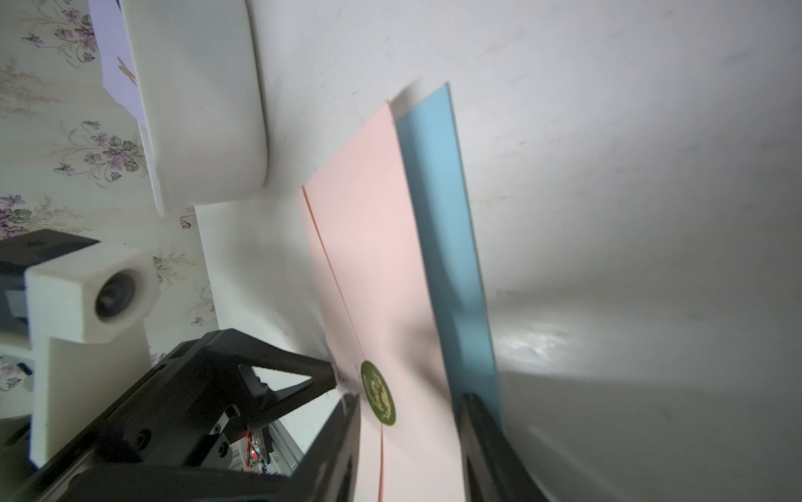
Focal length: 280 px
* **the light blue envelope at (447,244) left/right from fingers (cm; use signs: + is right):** +1.4
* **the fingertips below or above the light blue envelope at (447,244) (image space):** below
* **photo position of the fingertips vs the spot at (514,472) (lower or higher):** higher
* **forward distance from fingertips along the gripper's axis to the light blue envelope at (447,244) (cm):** 2.2
